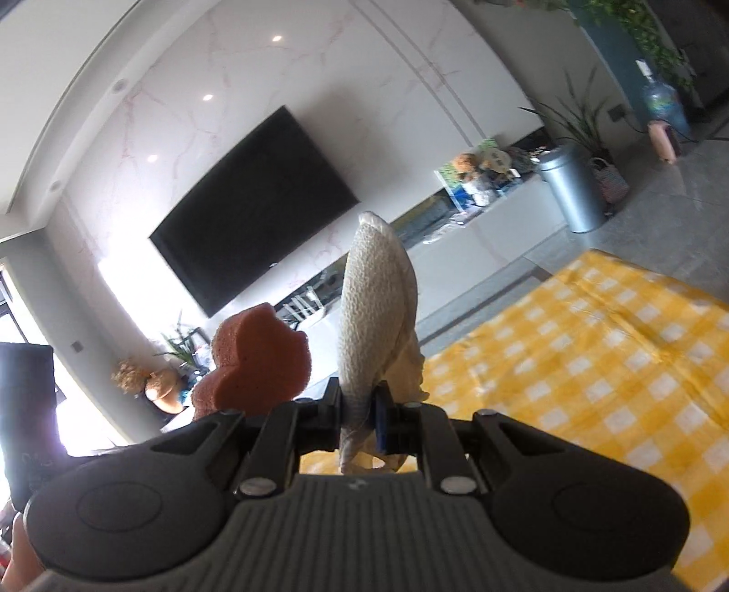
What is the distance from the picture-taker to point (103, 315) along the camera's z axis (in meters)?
2.183

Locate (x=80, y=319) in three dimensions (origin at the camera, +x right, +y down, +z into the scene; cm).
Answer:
(-233.3, 11.5, 214.0)

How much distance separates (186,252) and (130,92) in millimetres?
1262

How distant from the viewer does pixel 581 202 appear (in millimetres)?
1262

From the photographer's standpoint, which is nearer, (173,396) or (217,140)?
(217,140)

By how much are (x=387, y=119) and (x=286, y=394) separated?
1.755 metres

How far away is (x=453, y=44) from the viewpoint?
1.418m

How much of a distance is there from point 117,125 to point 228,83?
902 mm

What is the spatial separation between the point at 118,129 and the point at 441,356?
8.036 ft

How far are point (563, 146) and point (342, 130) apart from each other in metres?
1.121

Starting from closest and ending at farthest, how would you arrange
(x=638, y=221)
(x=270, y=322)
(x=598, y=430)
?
(x=270, y=322), (x=598, y=430), (x=638, y=221)

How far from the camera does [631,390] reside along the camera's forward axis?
0.263 meters

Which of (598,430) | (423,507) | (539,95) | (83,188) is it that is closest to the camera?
(423,507)

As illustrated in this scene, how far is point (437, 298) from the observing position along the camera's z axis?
5.524 feet

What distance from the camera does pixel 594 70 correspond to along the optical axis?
1.346m

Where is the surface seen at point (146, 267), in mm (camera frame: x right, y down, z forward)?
(-1456, -263, 1994)

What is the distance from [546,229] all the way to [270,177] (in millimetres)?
1446

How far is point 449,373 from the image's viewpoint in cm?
52.2

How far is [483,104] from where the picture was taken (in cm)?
153.9

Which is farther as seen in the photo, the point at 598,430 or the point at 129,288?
the point at 129,288

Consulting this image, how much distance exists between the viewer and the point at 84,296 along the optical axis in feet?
7.017

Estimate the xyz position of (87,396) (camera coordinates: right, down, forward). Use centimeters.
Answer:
(-207.3, 68.9, 191.1)

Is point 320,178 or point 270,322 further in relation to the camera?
point 320,178
